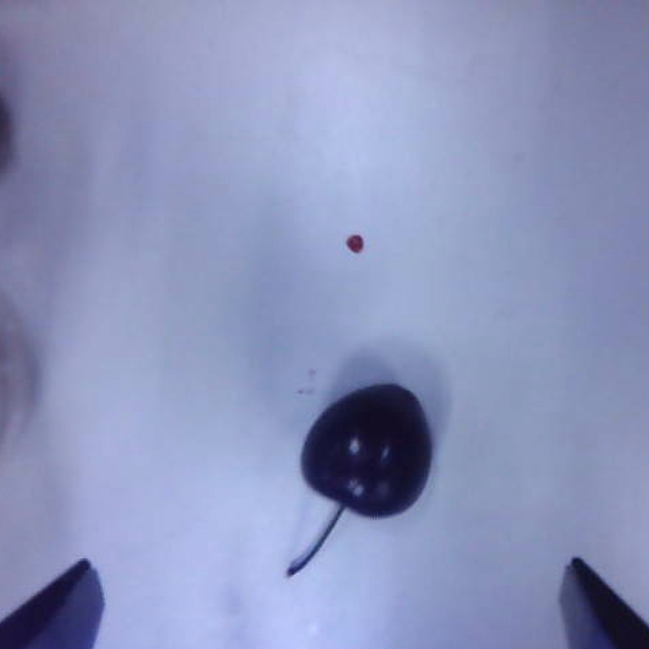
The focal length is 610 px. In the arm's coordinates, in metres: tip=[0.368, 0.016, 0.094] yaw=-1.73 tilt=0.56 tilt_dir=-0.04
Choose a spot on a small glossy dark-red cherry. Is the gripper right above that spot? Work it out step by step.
Small glossy dark-red cherry: at (369, 450)
Spot straight below the gripper: (364, 491)
Offset right in the picture ≈ 0.001 m
Offset up in the picture ≈ 0.009 m
Picture right, in the arm's axes = (cos(yaw), sin(yaw)) = (cos(-1.73), sin(-1.73)) = (-0.159, -0.987)
Picture up, in the arm's axes = (-sin(yaw), cos(yaw)) = (0.987, -0.159)
Move = offset right · picture right + offset up · picture up = 0.001 · (-0.159, -0.987) + 0.009 · (0.987, -0.159) = (0.009, -0.002) m
Goal = tip + move = (0.368, 0.016) + (0.009, -0.002) = (0.377, 0.014) m
Length of the move = √(0.009² + (-0.002)²) = 0.009 m
Lined up (within 0.02 m)? 0.009 < 0.02, so yes
